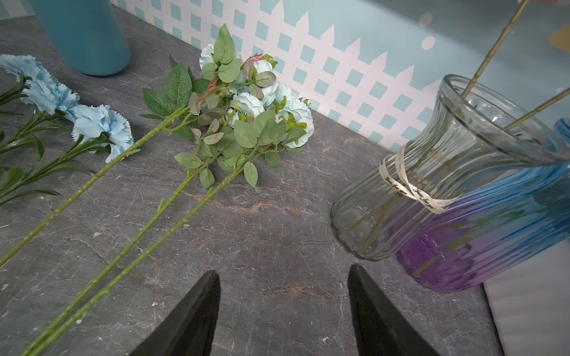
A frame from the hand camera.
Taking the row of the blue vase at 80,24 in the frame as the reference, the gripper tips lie below it.
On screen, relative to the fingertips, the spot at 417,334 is lower.
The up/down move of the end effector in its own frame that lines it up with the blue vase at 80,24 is 13.7 centimetres up.
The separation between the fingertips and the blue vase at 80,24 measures 41.8 centimetres.
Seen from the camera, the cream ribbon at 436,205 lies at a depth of 20.0 centimetres.
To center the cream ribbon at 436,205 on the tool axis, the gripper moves 15.5 centimetres to the right and 2.9 centimetres down.
